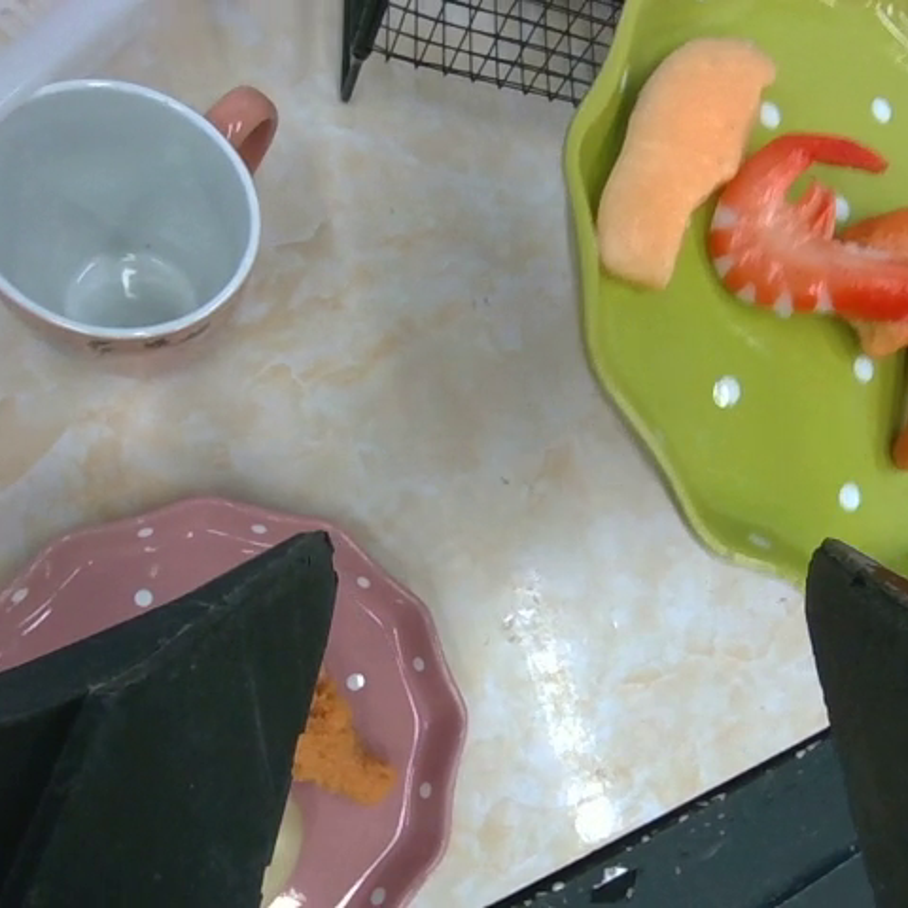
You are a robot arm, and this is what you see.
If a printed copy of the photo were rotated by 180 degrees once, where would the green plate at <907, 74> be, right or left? left
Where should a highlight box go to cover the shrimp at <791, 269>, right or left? right
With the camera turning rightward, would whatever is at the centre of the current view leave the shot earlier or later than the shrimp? earlier
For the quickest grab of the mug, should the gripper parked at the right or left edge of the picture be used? left
